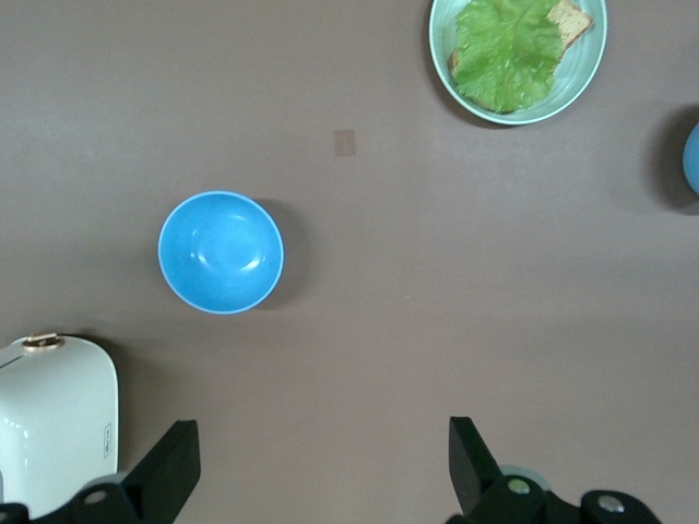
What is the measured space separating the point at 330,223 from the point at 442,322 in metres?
0.189

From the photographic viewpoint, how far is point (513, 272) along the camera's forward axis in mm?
530

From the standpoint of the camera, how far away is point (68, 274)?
51.0 centimetres

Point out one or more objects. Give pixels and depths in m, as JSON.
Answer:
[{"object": "white toaster", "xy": [48, 420], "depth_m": 0.402}]

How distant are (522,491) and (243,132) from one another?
1.558 ft

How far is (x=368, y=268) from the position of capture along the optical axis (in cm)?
52.3

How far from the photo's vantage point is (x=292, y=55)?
480 millimetres

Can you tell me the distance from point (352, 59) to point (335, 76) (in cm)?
2.7

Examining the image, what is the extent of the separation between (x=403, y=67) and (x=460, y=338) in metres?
0.337

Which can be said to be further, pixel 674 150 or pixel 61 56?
pixel 674 150

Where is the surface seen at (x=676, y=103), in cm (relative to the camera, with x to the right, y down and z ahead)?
(38.9, -19.7, 50.5)

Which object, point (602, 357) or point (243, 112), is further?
point (602, 357)

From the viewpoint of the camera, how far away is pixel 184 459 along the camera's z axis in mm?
136

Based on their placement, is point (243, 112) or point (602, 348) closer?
point (243, 112)

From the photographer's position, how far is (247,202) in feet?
1.503

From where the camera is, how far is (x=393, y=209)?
20.16 inches

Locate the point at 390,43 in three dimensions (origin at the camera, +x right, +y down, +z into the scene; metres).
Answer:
(0.043, -0.256, 0.481)

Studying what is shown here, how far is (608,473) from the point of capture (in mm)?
580
